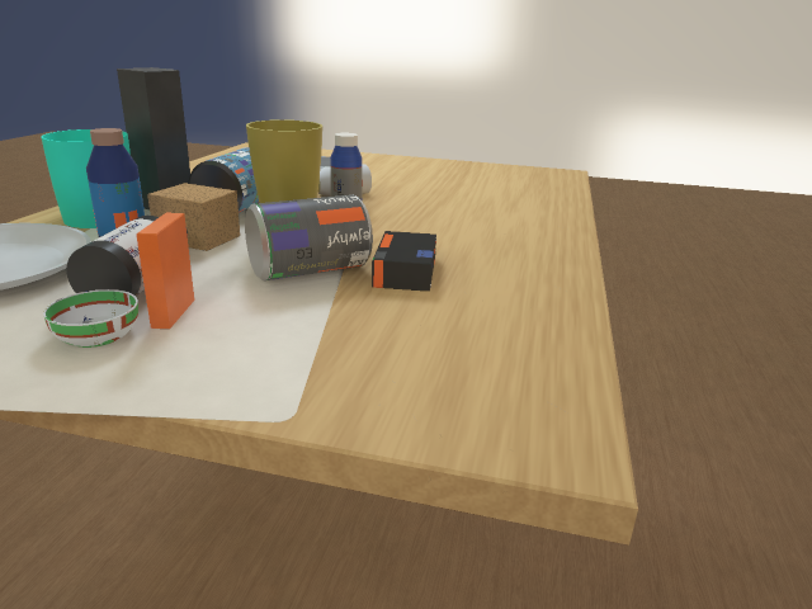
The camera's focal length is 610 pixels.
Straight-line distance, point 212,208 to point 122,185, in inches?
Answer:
3.6
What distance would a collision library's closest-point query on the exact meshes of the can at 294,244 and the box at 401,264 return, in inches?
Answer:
0.2
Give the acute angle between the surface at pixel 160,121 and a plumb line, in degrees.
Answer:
0
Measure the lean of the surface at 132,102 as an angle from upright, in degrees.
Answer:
0
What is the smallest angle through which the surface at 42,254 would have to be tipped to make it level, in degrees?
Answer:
0
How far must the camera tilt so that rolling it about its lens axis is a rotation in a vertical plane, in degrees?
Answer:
24
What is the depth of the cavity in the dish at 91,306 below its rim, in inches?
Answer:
0.8
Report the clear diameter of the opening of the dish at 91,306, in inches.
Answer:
2.5
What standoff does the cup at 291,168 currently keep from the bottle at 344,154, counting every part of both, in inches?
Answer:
3.9
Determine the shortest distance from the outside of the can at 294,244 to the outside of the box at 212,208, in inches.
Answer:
2.7
